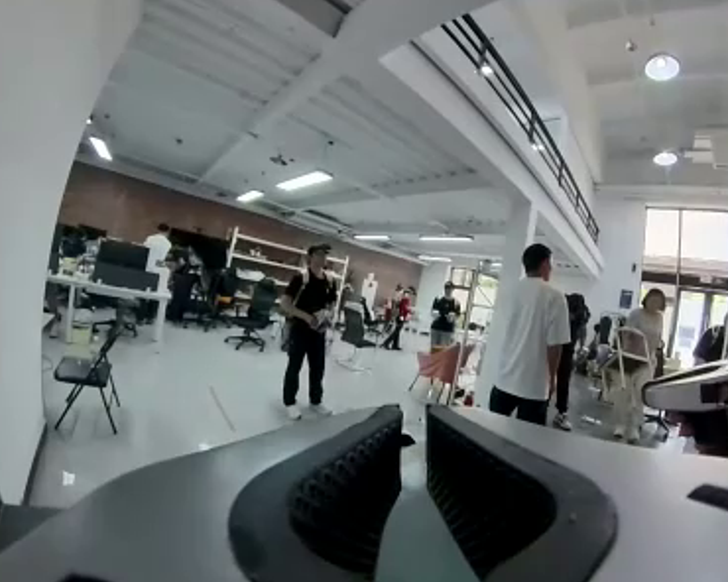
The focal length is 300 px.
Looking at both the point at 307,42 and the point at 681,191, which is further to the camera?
the point at 681,191

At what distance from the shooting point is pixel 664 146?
4.304m

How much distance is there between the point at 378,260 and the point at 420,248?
93.6 cm

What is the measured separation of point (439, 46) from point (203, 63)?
193.8 cm

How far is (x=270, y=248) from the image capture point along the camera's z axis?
607.0 cm

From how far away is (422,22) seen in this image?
1.031 meters

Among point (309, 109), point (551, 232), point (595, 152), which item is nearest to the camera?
point (309, 109)

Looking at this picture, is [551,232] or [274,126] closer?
[274,126]

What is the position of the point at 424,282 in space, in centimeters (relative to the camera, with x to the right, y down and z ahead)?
(126.1, -17.8, 618.6)

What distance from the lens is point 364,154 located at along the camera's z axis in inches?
130.54

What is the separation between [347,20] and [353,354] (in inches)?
200.45

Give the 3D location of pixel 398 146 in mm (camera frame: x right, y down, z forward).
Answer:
(340, -1552, 2944)

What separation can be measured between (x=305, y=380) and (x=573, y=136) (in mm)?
6482

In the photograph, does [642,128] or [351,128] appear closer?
[351,128]

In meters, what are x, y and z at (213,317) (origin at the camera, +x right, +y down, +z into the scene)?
(-3.041, 0.563, 5.852)

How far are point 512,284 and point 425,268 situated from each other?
3217 millimetres

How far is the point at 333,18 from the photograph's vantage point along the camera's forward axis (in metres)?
1.279

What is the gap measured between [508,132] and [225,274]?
17.508 feet

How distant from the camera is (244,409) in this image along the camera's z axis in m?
2.906

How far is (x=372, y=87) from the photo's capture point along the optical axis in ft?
5.446

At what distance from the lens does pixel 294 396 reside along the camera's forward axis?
313.6 centimetres

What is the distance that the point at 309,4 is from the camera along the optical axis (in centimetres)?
118.4

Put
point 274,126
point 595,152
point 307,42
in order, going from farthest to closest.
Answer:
point 595,152
point 274,126
point 307,42
